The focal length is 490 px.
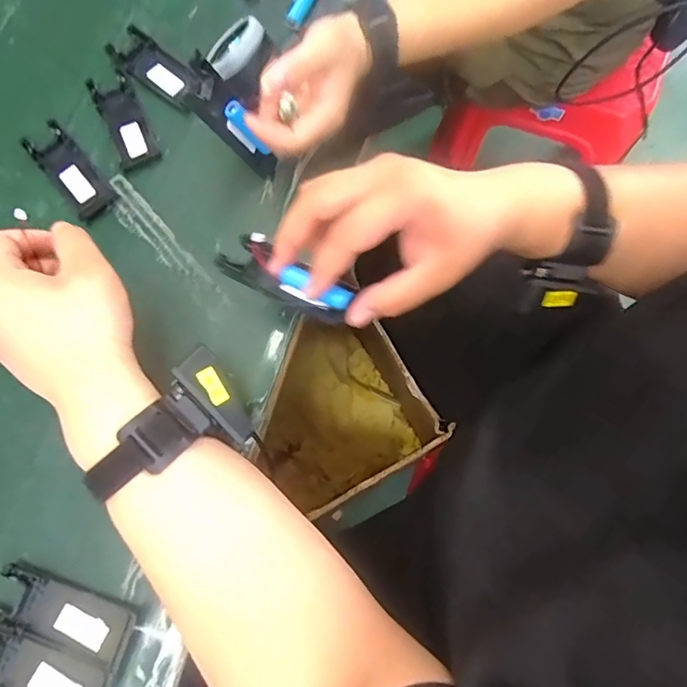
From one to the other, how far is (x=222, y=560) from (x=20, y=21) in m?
0.533

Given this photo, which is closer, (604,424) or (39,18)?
(604,424)

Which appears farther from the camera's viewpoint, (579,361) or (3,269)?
(579,361)

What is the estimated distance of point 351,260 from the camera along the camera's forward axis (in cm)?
30.2

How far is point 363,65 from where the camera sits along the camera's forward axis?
36.1cm

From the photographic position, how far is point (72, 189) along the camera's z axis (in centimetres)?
42.7

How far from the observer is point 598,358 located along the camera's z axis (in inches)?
12.73

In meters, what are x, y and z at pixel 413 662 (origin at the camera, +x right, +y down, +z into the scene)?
(0.044, 0.201, 0.307)

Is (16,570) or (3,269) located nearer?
(3,269)

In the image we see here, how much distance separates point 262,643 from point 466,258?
26.1cm

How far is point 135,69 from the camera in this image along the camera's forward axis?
0.456 metres

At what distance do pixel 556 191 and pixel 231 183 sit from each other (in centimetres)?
28.0

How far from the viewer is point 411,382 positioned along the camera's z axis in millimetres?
562

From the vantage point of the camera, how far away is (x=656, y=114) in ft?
4.476

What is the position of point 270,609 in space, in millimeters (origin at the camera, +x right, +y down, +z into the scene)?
(-43, 157, 288)

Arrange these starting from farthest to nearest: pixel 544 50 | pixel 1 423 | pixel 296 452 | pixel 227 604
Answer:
pixel 296 452, pixel 544 50, pixel 1 423, pixel 227 604

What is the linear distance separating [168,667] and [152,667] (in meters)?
0.011

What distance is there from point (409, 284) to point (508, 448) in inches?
6.45

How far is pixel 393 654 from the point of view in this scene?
0.304m

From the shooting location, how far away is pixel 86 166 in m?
0.433

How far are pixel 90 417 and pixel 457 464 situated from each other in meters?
0.316

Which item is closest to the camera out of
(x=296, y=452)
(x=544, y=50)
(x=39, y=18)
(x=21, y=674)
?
(x=21, y=674)

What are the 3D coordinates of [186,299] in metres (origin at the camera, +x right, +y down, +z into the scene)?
(-0.129, -0.036, 0.399)
